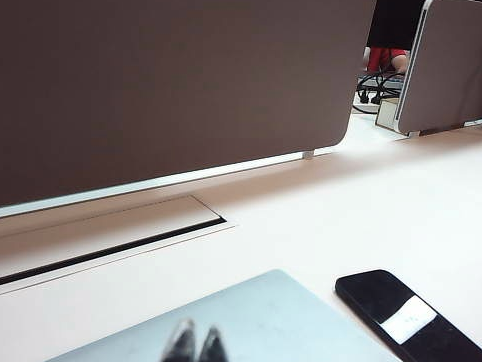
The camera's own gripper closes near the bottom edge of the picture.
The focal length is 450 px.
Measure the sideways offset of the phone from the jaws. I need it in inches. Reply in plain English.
Roughly 7.0 inches right for the phone.
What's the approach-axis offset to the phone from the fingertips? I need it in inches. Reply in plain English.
Estimated 10.3 inches.
